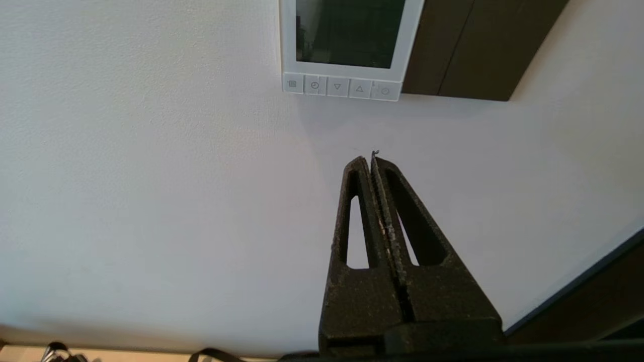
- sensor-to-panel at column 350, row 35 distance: 8 inches
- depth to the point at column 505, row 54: 8 inches
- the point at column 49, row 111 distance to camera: 11 inches
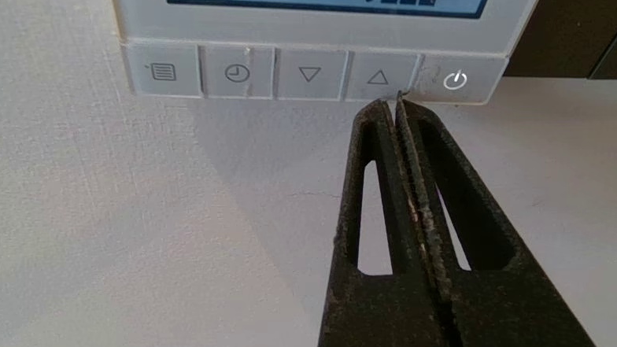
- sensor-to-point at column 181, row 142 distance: 6 inches
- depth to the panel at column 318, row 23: 4 inches
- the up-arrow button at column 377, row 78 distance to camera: 4 inches
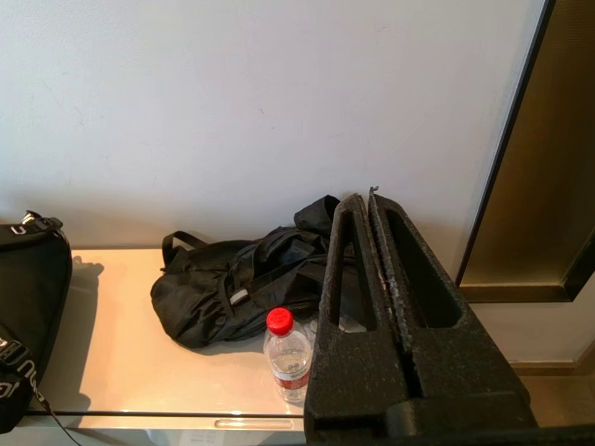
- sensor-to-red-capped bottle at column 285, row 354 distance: 21 inches
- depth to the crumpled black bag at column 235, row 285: 28 inches
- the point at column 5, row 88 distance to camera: 25 inches
